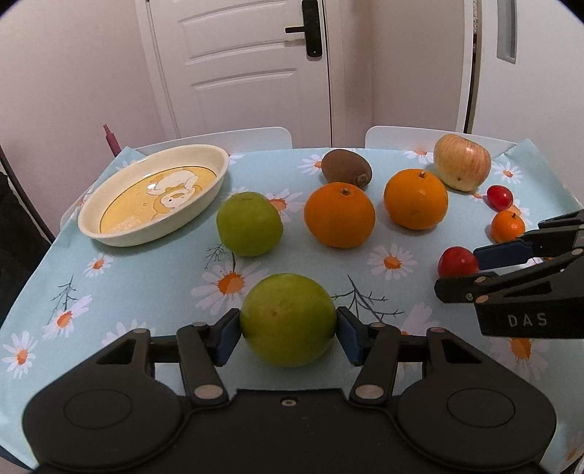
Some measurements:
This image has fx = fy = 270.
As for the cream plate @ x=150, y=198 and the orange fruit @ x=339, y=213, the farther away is the cream plate.
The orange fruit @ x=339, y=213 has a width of 5.5 centimeters.
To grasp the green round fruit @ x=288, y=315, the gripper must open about 4.8 centimeters.
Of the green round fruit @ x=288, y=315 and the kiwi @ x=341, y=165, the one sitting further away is the kiwi.
